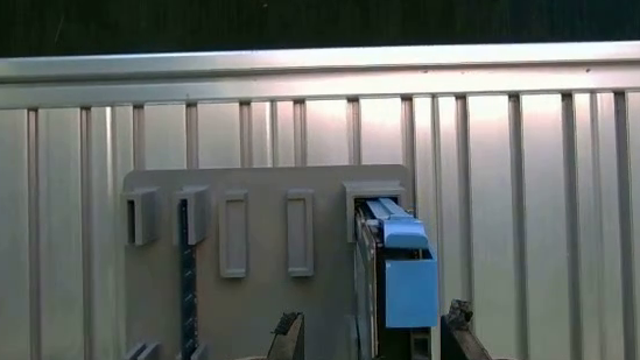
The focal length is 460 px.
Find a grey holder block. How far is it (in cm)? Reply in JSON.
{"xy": [301, 249], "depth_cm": 32.2}
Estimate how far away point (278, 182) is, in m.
0.330
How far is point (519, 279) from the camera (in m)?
0.337
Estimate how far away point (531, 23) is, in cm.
117.4
